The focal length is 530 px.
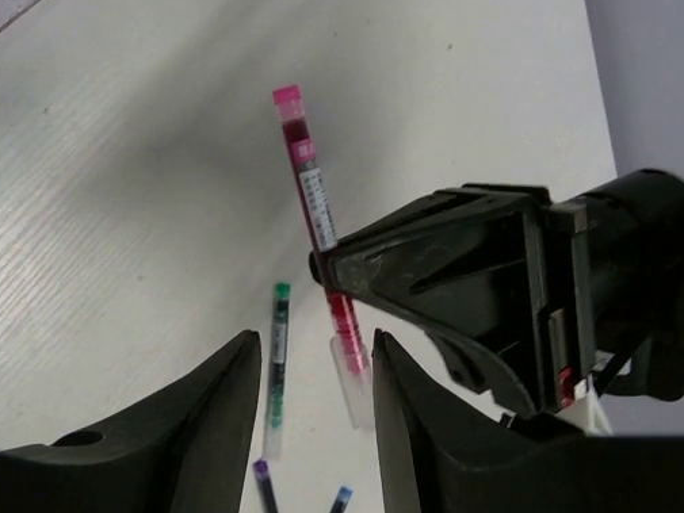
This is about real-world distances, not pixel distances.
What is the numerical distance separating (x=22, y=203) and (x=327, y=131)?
8.26 inches

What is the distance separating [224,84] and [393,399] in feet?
0.92

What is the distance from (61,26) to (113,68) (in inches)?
1.16

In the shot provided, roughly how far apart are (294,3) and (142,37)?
0.11 metres

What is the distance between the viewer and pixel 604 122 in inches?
29.21

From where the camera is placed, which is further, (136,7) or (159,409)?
(136,7)

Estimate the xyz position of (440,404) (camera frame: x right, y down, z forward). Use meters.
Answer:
(0.017, 0.026, 0.092)

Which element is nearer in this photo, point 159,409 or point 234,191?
point 159,409

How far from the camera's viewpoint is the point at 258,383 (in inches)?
5.78

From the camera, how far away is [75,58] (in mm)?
270

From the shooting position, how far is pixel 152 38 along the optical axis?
296 mm

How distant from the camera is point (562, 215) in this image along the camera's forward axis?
0.21 meters

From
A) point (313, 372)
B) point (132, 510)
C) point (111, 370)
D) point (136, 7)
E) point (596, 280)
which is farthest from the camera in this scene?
point (313, 372)

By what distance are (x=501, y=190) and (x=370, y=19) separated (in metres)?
0.23

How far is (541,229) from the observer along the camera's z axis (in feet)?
0.70

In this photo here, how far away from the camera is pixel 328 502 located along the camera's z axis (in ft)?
1.55

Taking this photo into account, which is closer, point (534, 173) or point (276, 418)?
point (276, 418)

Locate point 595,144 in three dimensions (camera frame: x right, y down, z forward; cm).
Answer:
(34.7, -15.4, 73.4)

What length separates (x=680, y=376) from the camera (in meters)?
0.28

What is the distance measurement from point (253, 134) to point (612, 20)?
55.7 centimetres

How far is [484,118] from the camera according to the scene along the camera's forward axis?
535mm

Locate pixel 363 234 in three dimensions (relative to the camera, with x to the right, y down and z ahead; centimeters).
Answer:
(0.8, -0.8, 20.9)

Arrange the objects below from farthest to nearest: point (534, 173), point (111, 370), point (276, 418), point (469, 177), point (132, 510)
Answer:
point (534, 173)
point (469, 177)
point (276, 418)
point (111, 370)
point (132, 510)
